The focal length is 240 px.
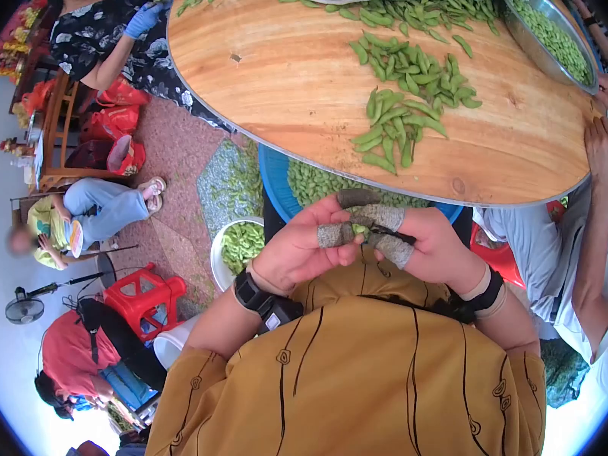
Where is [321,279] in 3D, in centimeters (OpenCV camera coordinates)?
(2.4, 7.1, 31.7)

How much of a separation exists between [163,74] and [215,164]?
0.664 meters

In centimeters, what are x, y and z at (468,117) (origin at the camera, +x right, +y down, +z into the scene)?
(21.3, -14.2, 22.2)

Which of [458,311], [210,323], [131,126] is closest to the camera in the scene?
[458,311]

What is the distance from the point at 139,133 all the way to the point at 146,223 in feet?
2.276

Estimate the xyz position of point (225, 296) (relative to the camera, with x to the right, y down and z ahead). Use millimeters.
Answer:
(-103, 90, 285)

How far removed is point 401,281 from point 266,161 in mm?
329

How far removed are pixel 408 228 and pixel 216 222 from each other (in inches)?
45.63

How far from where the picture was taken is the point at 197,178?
122.3cm

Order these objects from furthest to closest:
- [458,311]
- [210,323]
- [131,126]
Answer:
[131,126] → [210,323] → [458,311]

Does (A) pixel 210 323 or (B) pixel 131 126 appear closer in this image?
(A) pixel 210 323

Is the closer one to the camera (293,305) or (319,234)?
(319,234)

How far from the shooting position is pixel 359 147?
260 millimetres

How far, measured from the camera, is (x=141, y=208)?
118.2cm

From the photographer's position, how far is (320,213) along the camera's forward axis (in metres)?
0.266

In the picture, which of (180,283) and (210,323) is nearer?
(210,323)

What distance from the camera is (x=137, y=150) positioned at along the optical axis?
135.3 cm

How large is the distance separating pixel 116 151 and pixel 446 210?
69.38 inches

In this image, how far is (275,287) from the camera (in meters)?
0.270

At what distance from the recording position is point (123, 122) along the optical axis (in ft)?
3.860

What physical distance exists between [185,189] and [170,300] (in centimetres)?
67.4

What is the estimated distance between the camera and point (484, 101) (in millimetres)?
209

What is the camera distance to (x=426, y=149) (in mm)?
242
